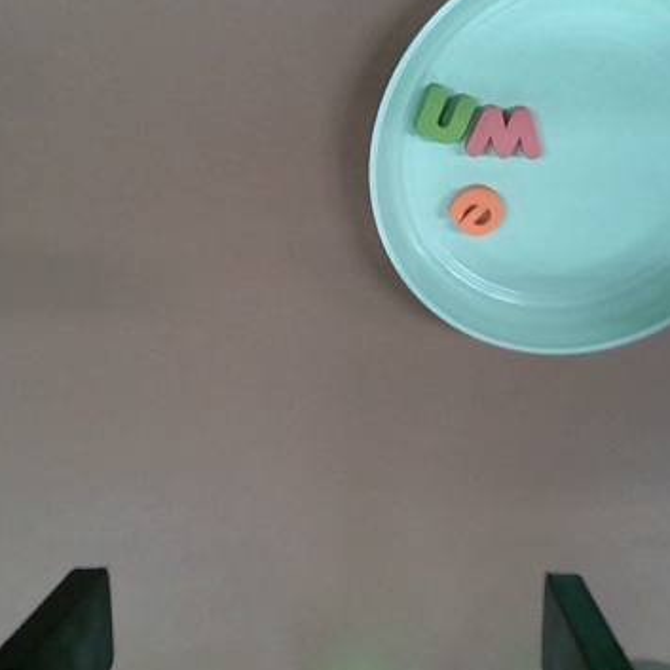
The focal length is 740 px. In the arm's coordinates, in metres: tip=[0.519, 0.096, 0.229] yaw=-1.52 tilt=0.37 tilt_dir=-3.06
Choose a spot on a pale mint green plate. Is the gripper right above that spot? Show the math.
Pale mint green plate: pixel (650, 67)
Going straight down, the gripper lands at: (348, 218)
Error right in the image: about 0.142 m
Error up in the image: about 0.073 m
Image right, in the arm's axes = (cos(yaw), sin(yaw)) = (cos(-1.52), sin(-1.52)) = (0.051, -0.999)
Image up, in the arm's axes = (-sin(yaw), cos(yaw)) = (0.999, 0.051)
Move = error right * image right + error up * image up = 0.142 * (0.051, -0.999) + 0.073 * (0.999, 0.051) = (0.080, -0.138) m
Target = tip + move = (0.519, 0.096) + (0.080, -0.138) = (0.599, -0.042) m
Length of the move = sqrt(0.080^2 + (-0.138)^2) = 0.160 m
Lined up (within 0.02 m)? 0.160 >= 0.02, so no
